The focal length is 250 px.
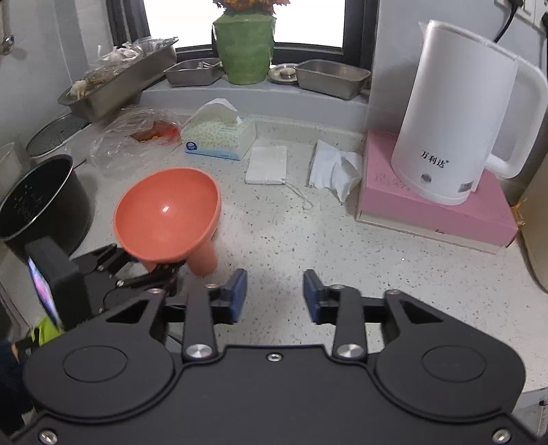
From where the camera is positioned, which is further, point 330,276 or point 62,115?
point 62,115

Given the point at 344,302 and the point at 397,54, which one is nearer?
the point at 344,302

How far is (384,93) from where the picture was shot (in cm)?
38.7

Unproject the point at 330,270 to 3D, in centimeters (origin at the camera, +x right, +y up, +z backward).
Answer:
(7.2, -7.1, -31.8)

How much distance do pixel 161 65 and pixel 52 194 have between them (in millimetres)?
416

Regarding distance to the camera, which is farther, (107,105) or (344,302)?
(107,105)

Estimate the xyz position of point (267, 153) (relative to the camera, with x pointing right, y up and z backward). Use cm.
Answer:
(-1.1, 11.6, -47.8)

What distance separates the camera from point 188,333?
0.062m

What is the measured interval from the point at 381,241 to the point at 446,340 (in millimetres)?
311

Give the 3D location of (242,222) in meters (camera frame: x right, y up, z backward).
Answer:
(-0.045, -0.011, -0.377)

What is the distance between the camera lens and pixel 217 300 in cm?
9.4

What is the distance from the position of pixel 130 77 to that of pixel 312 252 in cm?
55.7

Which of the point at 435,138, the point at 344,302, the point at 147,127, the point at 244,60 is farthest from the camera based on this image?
the point at 147,127

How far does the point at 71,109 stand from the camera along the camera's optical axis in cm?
46.1

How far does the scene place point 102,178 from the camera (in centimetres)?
46.9

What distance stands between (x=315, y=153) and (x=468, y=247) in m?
0.309

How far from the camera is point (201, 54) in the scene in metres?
0.603

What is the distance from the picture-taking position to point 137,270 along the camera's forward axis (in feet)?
1.048

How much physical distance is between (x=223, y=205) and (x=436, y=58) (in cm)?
36.4

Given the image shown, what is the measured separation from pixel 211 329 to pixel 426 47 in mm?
340

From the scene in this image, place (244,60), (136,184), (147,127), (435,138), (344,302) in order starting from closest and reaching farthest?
1. (344,302)
2. (435,138)
3. (136,184)
4. (244,60)
5. (147,127)

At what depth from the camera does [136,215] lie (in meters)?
0.307

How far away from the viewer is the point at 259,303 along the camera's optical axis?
291mm
